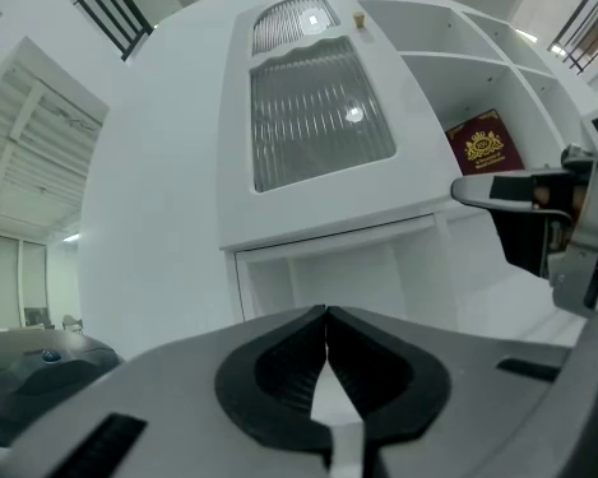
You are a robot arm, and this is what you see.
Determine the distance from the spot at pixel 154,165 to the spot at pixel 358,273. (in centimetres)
80.5 centimetres

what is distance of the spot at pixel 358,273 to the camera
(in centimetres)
44.8 centimetres

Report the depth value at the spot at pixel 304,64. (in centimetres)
25.7 centimetres

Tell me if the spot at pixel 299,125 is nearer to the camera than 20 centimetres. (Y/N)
N

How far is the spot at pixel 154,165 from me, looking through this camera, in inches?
24.8 inches

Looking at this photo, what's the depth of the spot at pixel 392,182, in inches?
7.3 inches

